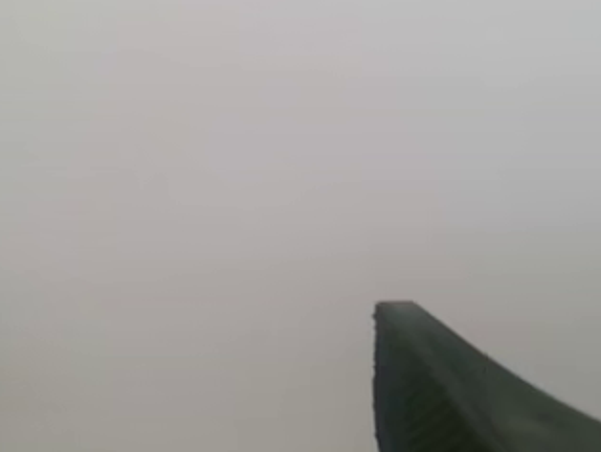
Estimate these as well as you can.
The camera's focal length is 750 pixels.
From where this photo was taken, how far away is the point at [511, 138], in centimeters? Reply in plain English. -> Roughly 45.1 cm.
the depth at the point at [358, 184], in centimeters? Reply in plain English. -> Roughly 45.1 cm from the viewpoint.
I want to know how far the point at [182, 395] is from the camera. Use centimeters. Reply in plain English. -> Looks like 45.9 cm.
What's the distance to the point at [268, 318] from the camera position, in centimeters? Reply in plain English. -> The camera is 45.6 cm from the point at [268, 318].
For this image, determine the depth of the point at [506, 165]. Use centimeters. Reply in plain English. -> The camera is 45.2 cm from the point at [506, 165].
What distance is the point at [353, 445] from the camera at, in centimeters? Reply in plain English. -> 46.4 cm or so.
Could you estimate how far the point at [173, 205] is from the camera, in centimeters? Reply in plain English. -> 44.9 cm or so.
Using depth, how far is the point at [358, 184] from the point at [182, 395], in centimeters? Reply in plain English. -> Around 16.7 cm, point to point.
